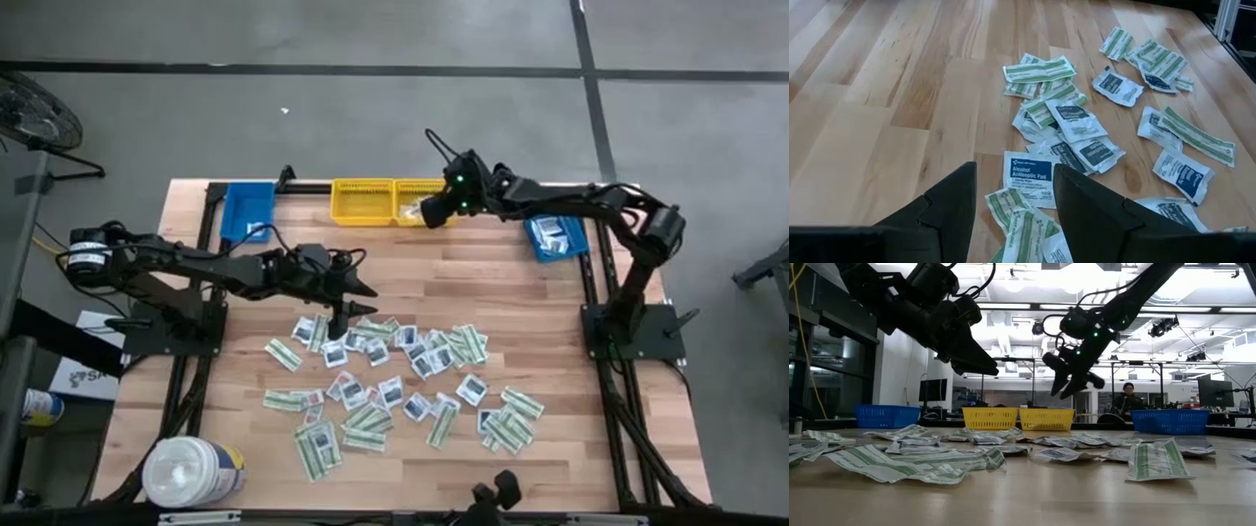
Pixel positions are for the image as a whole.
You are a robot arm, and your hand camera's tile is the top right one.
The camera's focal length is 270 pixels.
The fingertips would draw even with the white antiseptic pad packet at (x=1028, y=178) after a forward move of 11 cm.
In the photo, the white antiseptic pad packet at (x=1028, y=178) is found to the right of the gripper.
